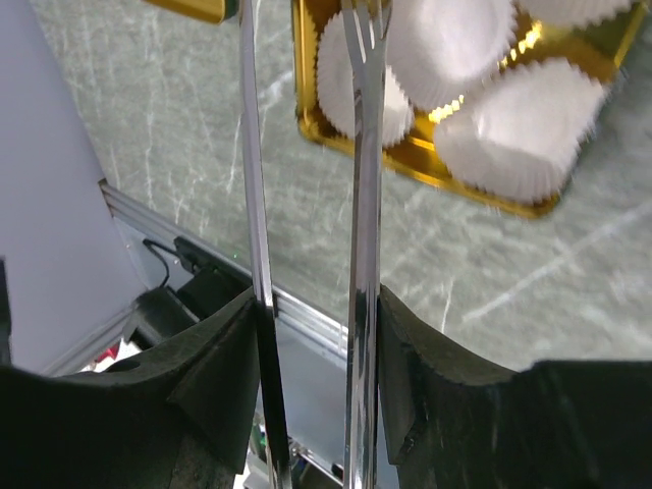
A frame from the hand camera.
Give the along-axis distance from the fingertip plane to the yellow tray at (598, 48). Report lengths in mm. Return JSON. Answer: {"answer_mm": 97}
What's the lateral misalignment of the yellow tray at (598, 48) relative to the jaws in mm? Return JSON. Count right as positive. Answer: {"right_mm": 121}
